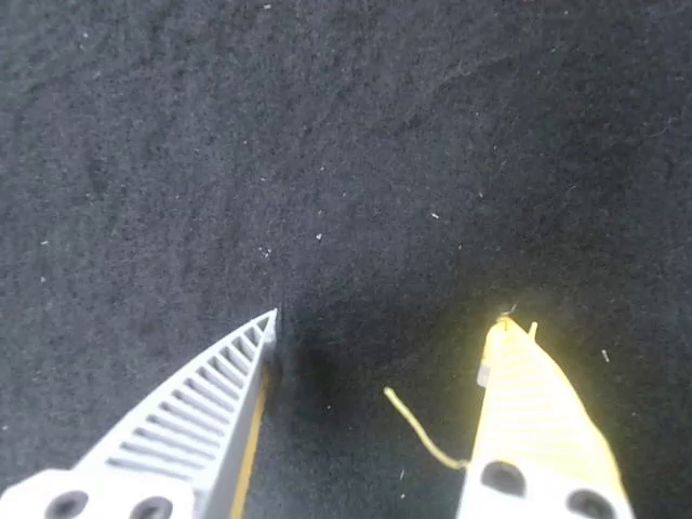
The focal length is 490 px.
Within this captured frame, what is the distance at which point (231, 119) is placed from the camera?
14.3 centimetres

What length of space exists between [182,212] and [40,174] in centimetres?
4.4

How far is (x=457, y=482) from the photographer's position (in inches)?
5.20

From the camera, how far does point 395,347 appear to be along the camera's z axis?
135 mm

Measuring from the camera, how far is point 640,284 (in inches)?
5.25

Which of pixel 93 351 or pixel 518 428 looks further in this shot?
pixel 93 351

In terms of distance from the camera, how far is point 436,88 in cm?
14.0

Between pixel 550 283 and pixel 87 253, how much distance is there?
0.429ft

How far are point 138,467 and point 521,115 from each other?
126 millimetres

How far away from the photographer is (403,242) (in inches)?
5.41

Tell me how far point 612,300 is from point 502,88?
0.216ft

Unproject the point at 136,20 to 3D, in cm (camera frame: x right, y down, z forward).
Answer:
(-5.9, -6.9, 14.7)

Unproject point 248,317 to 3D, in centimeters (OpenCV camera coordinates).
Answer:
(-2.4, 1.8, 13.8)

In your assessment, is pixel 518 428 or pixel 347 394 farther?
pixel 347 394

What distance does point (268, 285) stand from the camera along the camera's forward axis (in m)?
0.139

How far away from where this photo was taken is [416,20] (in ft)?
0.467

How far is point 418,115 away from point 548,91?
0.037m

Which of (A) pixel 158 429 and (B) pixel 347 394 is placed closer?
(A) pixel 158 429

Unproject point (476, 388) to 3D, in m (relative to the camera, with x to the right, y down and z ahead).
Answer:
(0.038, 0.037, 0.133)

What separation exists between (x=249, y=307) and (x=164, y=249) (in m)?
0.030

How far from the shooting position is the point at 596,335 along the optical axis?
0.133 meters
